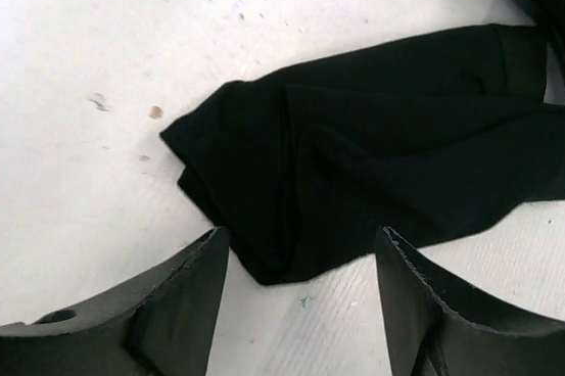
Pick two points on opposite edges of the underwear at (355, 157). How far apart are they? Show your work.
True size: about 22.0 cm
Edge pixels: (193, 202), (548, 104)
Apparent size = sqrt((548 - 193)^2 + (202 - 104)^2) = 368 px
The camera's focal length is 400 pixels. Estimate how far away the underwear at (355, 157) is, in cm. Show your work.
Distance from the camera = focal length * true size / apparent size = 400 * 22.0 / 368 = 23.9 cm
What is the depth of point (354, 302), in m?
0.22
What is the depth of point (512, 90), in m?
0.25
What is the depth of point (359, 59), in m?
0.23
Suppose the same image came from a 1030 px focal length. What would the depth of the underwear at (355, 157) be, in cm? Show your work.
Distance from the camera = focal length * true size / apparent size = 1030 * 22.0 / 368 = 61.6 cm
